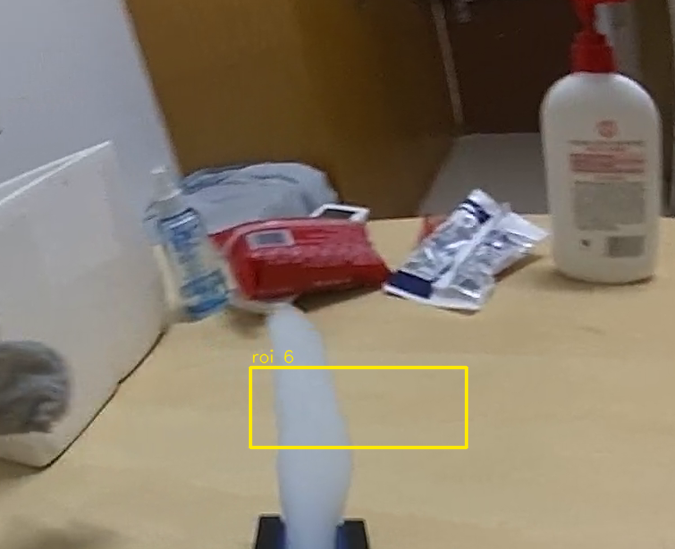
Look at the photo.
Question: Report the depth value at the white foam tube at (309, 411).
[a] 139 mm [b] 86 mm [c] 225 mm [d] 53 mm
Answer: a

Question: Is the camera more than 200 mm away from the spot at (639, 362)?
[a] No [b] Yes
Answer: b

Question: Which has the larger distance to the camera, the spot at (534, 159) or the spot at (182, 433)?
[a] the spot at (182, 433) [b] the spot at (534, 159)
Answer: b

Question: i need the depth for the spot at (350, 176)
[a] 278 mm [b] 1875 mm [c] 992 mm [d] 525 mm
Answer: b

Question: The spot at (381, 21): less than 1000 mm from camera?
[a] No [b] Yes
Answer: a

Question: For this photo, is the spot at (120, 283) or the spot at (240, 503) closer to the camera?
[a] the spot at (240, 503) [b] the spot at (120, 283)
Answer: a

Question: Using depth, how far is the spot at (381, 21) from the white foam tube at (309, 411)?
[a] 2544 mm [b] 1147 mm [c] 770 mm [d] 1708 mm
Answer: a

